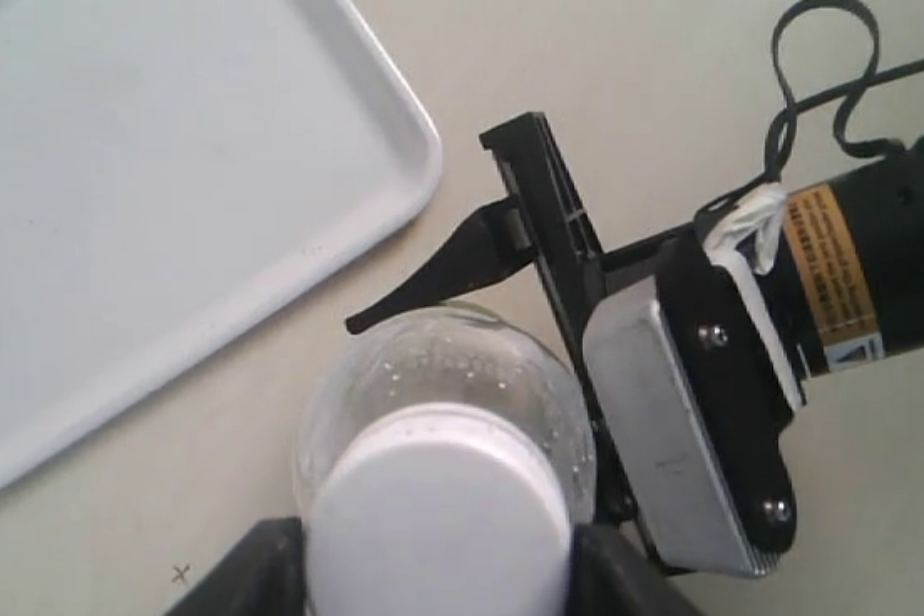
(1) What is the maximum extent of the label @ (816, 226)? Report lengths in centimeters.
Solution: Approximately 5.0 centimeters
